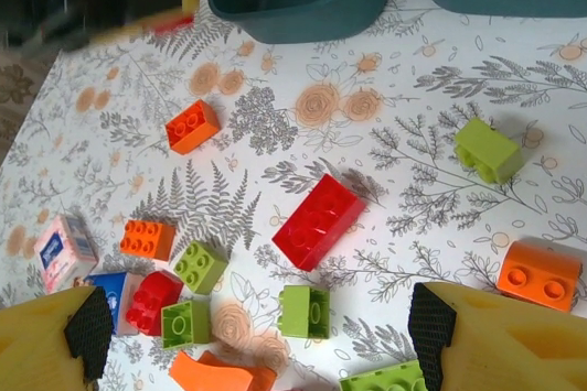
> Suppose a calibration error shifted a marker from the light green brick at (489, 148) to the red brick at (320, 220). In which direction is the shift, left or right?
left
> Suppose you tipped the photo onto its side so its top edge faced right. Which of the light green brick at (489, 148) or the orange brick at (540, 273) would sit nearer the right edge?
the light green brick
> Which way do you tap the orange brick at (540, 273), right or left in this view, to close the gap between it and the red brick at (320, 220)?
left
